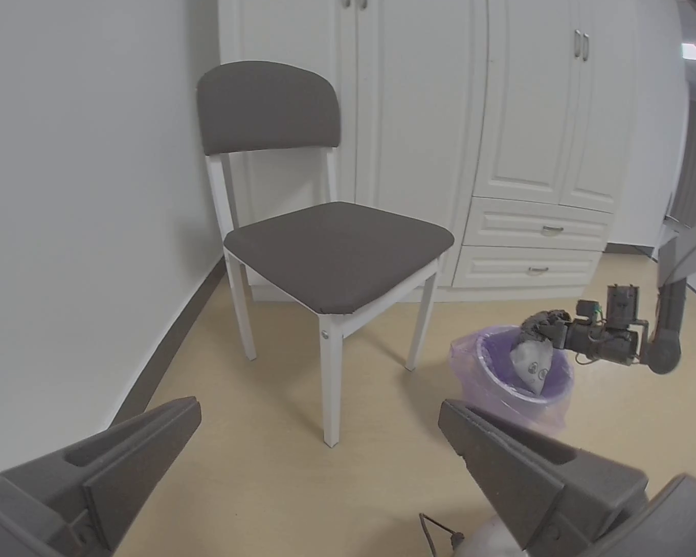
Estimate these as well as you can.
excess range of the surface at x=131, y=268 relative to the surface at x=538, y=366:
10.7 centimetres
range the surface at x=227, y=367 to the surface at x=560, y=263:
137.3 centimetres
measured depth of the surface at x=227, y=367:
74.5 centimetres
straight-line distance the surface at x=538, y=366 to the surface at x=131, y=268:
98.7 centimetres
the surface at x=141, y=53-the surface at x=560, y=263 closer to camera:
the surface at x=141, y=53
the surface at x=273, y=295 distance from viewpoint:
102.9 centimetres
